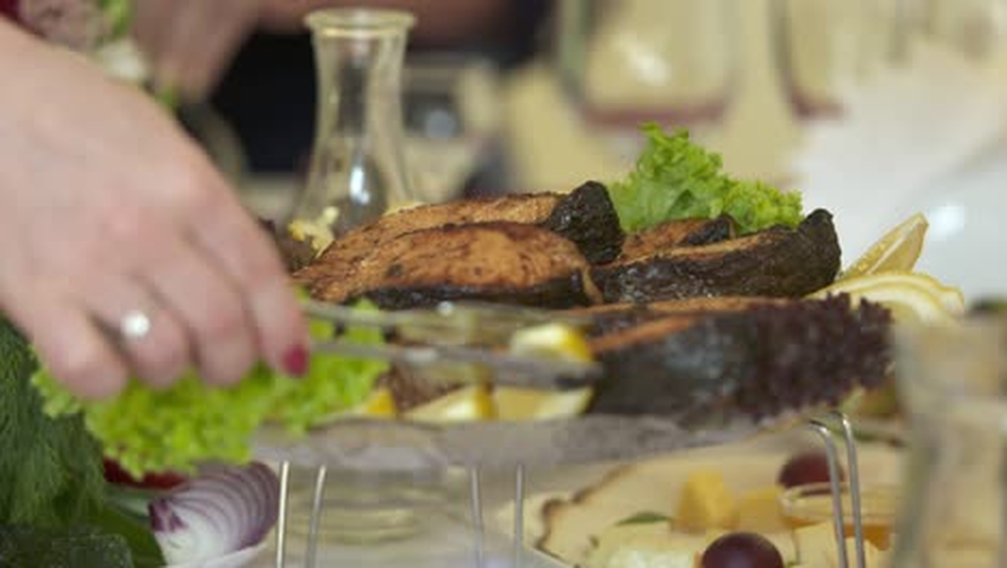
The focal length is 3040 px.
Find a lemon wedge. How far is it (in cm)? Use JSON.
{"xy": [904, 295], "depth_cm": 108.7}
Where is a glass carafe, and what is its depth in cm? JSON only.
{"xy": [358, 117], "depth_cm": 146.8}
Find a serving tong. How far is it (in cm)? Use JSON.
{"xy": [459, 343], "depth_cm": 96.3}
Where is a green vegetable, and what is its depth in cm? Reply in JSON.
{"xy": [218, 412], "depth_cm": 92.3}
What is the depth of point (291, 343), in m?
0.89
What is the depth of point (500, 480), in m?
1.42
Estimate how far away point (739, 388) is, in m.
0.97
